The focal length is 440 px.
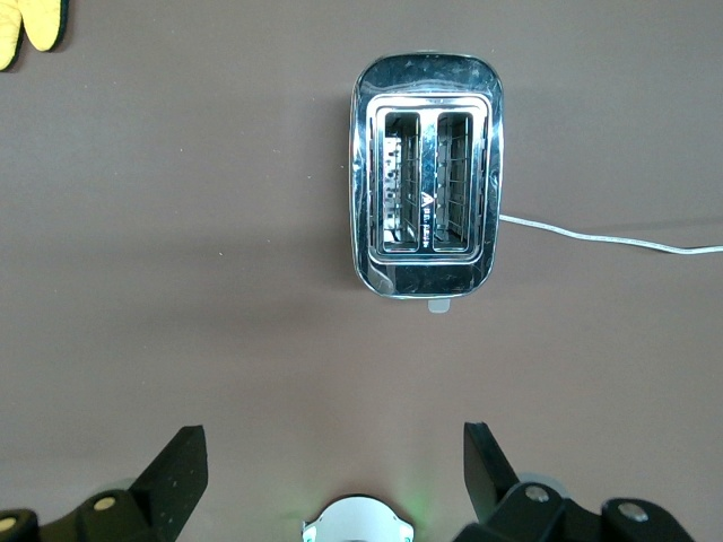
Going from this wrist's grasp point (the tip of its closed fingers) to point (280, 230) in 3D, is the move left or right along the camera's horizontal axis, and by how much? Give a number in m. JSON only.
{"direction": "left", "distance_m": 0.110}

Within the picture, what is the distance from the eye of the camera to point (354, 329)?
0.665m

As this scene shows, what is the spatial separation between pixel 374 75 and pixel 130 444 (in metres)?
0.682

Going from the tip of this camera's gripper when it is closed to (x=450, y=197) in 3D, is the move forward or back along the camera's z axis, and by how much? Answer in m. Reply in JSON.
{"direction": "forward", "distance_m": 0.343}

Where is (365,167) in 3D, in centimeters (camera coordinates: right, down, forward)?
(0.1, -10.5, 43.5)

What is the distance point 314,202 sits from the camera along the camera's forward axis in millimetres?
623

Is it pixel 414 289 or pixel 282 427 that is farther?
pixel 282 427

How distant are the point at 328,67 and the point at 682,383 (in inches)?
28.26

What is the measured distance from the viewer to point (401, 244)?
479 mm

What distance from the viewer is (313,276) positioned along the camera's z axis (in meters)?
0.647

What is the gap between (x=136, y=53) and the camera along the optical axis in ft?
1.906

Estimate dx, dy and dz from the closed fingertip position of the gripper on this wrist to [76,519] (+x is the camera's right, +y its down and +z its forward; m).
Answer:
(-0.055, -0.003, -0.064)

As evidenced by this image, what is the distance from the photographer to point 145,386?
689mm

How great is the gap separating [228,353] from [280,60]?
0.432m

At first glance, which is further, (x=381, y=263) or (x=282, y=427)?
(x=282, y=427)

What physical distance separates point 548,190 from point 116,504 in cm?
62.9

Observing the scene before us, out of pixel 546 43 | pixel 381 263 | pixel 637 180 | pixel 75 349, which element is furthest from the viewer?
pixel 75 349

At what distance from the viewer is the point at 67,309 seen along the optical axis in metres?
0.662

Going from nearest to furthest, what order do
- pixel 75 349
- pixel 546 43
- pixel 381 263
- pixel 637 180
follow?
pixel 381 263 < pixel 546 43 < pixel 637 180 < pixel 75 349

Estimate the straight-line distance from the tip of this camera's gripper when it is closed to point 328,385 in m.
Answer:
0.538

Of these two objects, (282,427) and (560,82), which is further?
(282,427)

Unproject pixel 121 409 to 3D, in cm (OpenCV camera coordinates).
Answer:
(-39.1, 22.0, 69.9)

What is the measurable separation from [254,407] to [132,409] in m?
0.198

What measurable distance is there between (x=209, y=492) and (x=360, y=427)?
285 mm

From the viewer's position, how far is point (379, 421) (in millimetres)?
700

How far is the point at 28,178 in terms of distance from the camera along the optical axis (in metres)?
0.620

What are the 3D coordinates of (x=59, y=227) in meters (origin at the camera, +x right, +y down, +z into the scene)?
(-0.447, -0.066, 0.635)
